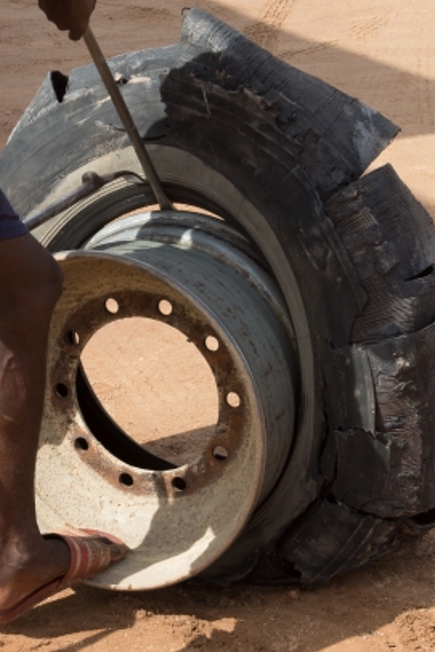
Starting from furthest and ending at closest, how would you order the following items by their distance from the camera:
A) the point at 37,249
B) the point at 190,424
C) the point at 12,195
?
the point at 190,424, the point at 12,195, the point at 37,249

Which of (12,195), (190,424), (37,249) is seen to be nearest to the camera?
(37,249)

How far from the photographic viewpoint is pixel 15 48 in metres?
8.33

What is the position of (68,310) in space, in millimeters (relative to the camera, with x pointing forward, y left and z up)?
(3602, 340, 35)

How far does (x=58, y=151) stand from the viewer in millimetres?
3618

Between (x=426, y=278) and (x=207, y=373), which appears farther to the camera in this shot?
(x=207, y=373)

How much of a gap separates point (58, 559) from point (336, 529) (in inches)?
23.0

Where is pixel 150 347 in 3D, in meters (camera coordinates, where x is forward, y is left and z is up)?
(4.87, 0.21, -0.07)

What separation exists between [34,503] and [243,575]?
481mm

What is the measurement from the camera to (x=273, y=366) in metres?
3.24

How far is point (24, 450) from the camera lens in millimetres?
3215

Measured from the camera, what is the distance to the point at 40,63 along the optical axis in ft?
26.2

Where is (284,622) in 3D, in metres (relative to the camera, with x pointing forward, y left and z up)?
(3.38, -0.14, -0.62)

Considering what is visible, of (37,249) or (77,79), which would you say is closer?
(37,249)

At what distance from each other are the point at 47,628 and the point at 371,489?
29.7 inches

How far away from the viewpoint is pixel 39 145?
364 centimetres

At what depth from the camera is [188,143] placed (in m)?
3.41

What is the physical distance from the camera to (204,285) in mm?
3226

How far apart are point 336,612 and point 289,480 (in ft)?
0.96

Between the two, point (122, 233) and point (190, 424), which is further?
point (190, 424)

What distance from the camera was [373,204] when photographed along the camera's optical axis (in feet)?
10.7

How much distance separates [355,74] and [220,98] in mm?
4404

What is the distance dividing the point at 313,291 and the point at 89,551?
0.72m
